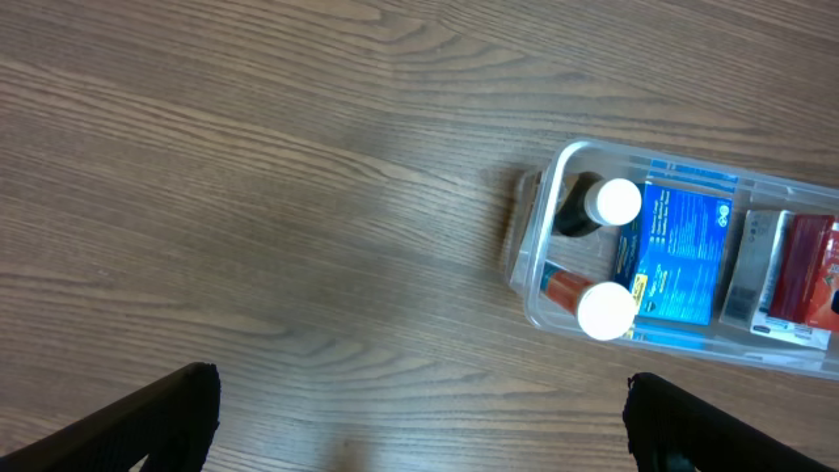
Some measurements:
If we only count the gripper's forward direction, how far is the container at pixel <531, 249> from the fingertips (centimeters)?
About 18.3 centimetres along the axis.

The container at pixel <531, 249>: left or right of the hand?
Pretty sure it's right.

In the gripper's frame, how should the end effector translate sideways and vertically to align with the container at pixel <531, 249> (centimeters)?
The gripper should go 7.4 centimetres to the right and 6.1 centimetres down.

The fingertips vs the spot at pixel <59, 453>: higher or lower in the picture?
The fingertips are higher in the picture.

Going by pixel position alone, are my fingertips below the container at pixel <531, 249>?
Yes.

